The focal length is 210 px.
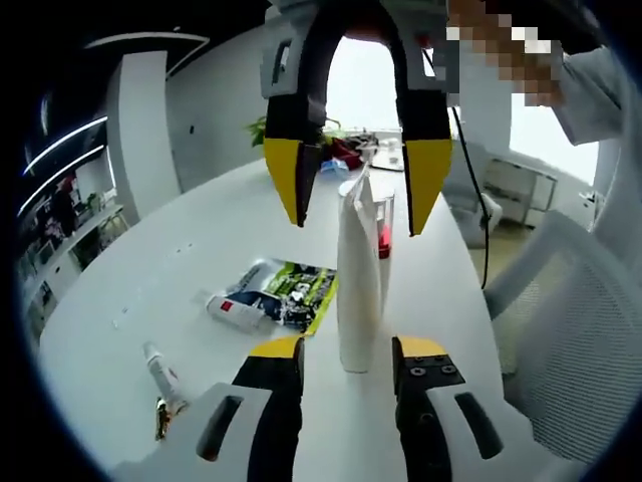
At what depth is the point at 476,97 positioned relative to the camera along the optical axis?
1448mm

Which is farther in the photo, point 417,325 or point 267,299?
point 267,299

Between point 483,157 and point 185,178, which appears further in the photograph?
point 185,178

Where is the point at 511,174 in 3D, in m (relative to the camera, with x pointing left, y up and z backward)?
(-1.777, 0.777, -1.620)

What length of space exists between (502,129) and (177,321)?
2.738 metres

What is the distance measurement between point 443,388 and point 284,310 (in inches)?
9.07

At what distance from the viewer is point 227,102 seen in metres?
1.867

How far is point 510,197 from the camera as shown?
1.737m

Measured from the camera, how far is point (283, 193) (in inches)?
4.17

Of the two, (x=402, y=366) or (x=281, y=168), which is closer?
(x=402, y=366)

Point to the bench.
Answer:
(150, 291)

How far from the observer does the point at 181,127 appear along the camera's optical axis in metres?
2.029

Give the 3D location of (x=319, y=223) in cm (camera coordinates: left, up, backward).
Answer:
(5.0, 5.3, -46.1)

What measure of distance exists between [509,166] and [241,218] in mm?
2401

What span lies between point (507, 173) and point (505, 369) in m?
2.265

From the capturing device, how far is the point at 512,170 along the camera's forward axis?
1.595 metres

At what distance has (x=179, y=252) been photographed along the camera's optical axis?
15.16 inches

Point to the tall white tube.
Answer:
[358,286]

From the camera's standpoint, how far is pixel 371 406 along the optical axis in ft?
0.516
